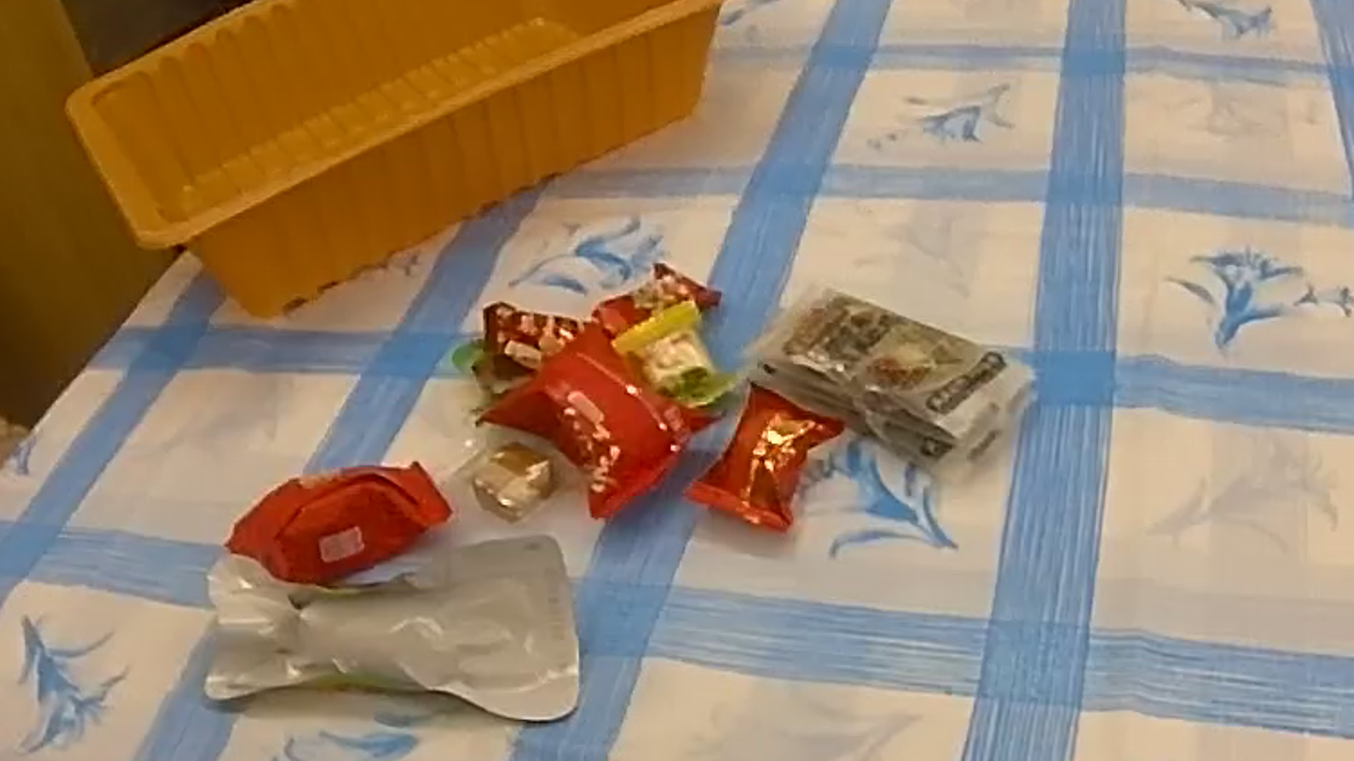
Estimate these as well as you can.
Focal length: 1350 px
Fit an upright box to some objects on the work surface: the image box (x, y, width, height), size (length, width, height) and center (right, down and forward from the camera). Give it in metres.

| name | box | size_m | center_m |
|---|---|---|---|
| clear plastic snack packet | [204, 534, 375, 187] | [0.115, 0.039, 0.025] | [-0.086, 0.072, 0.373] |
| clear plastic snack packet | [755, 289, 276, 178] | [0.083, 0.040, 0.022] | [0.066, 0.001, 0.417] |

